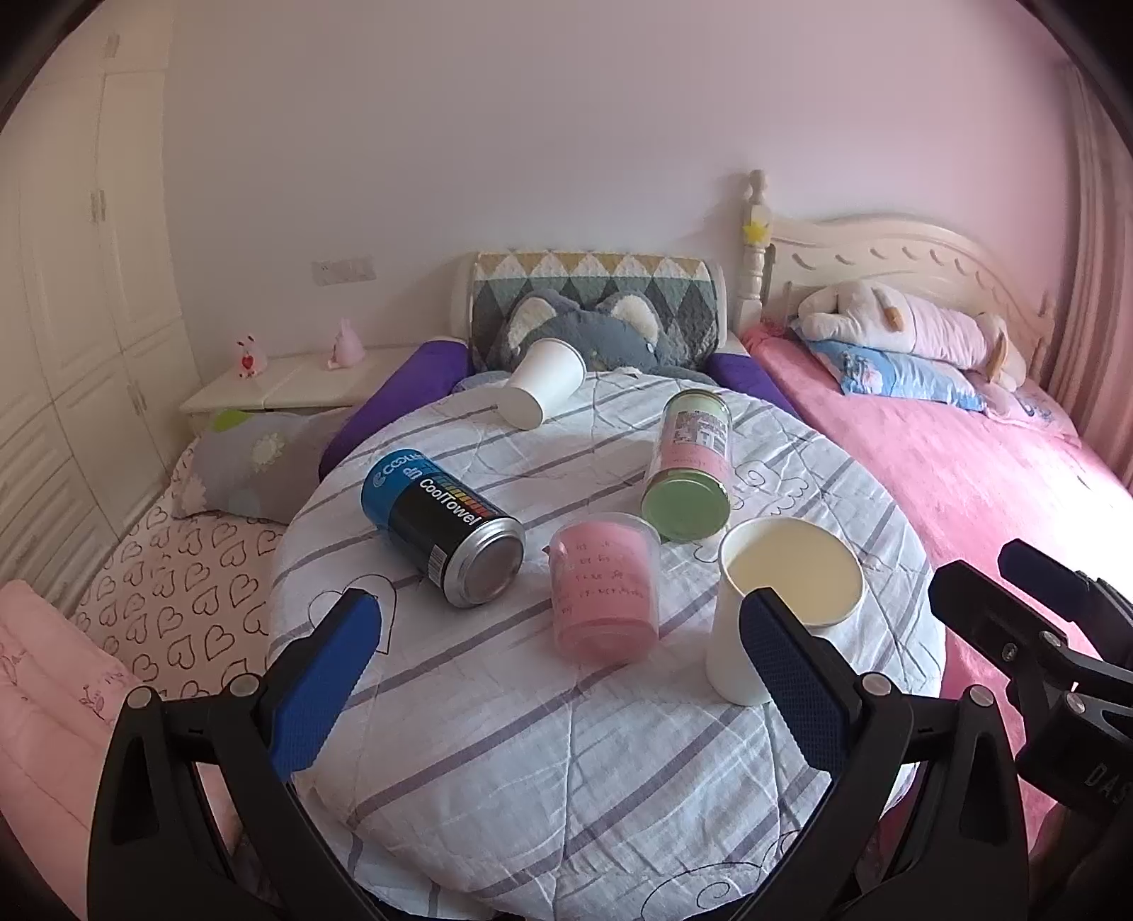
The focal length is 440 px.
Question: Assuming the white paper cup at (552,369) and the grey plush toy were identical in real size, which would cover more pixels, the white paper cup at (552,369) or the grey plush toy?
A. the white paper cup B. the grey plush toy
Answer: A.

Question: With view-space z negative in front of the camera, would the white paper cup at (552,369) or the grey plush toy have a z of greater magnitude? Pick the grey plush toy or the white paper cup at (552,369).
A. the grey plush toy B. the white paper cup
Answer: A.

